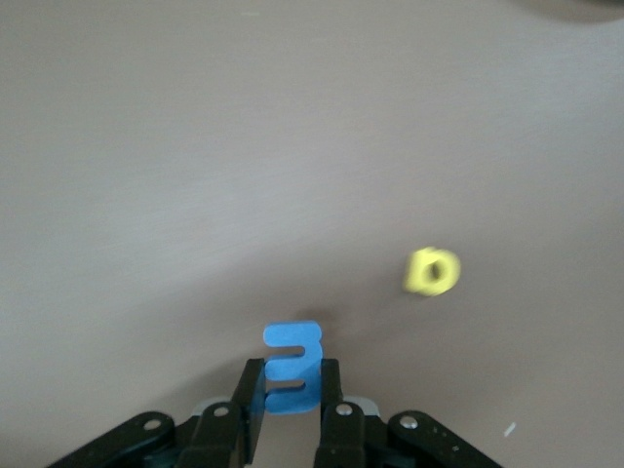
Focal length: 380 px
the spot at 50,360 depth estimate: 19.8 cm.
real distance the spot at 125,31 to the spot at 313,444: 25.3 cm.
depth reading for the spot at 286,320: 21.2 cm.
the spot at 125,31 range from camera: 20.8 cm.
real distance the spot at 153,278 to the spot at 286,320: 7.6 cm.
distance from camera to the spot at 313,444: 21.1 cm.
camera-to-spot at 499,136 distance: 23.1 cm.
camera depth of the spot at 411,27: 22.7 cm.
